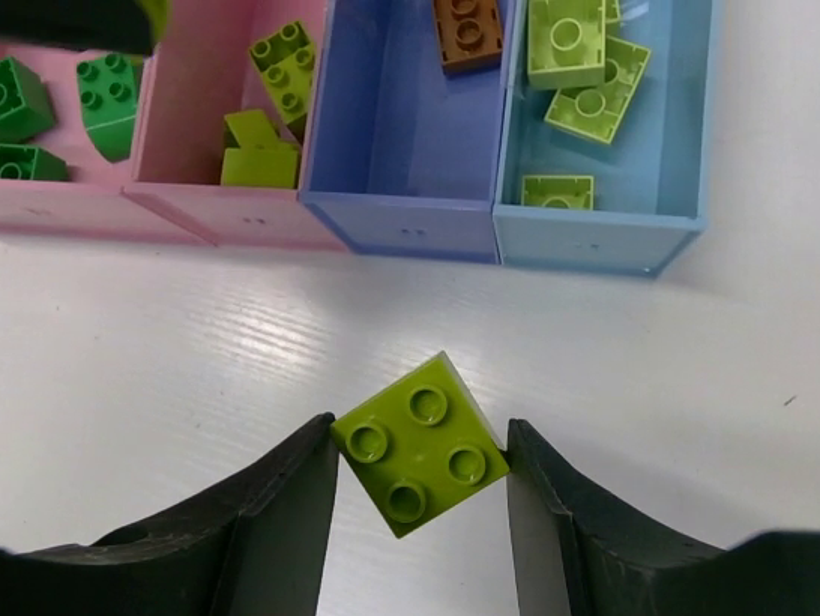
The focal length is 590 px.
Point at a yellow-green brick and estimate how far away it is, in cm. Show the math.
Pixel: (419, 443)
Opposite edges: (362, 484), (480, 409)
Apparent span = sqrt((480 - 362)^2 + (484 - 409)^2) = 140 px
Real span ≈ 3.2 cm
Distance from the camera = focal length * real span / apparent span = 590 * 3.2 / 140 = 13.5 cm
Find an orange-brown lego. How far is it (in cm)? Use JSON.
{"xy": [469, 23], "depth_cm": 28.4}
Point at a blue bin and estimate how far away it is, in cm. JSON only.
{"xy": [649, 173], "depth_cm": 27.7}
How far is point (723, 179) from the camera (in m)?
0.27
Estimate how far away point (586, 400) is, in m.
0.27
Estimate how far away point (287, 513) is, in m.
0.10
